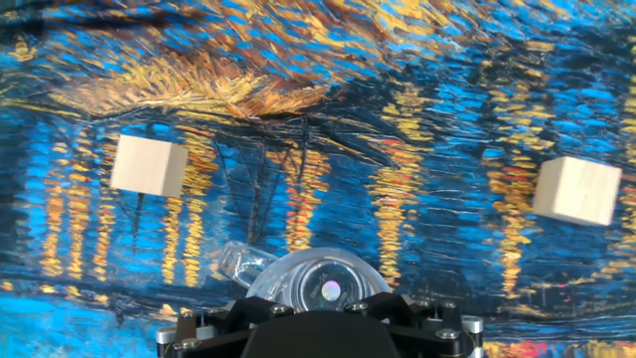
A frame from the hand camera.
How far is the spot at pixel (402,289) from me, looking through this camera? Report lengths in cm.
52.9
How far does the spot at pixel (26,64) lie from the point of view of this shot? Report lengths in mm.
579
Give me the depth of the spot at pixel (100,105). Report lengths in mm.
569
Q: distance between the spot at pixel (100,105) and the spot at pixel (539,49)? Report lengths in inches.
21.3
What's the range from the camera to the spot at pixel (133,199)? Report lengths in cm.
55.9
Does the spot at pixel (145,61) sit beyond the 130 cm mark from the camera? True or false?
false
